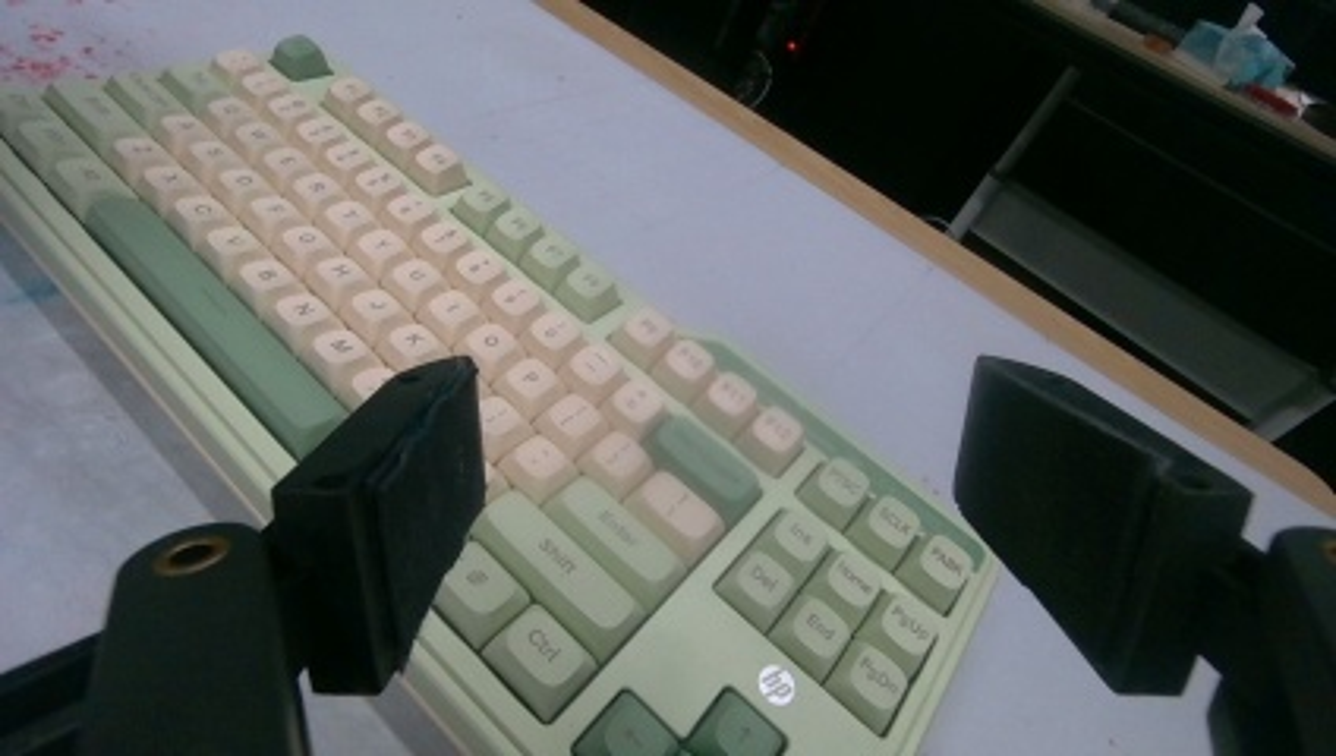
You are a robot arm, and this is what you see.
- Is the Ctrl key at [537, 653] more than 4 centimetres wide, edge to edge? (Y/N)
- N
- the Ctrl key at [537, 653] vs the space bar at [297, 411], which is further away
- the space bar
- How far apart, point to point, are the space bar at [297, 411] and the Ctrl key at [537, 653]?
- 9.3 centimetres
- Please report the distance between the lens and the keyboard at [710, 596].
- 18.9 centimetres
